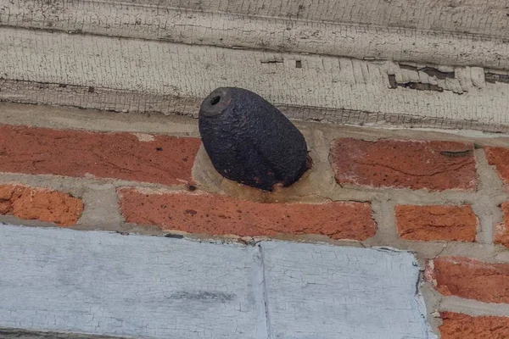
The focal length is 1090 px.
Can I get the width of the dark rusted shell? About 7.0 cm.
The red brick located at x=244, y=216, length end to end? About 20.8 cm.
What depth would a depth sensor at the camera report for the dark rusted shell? About 87.5 cm.
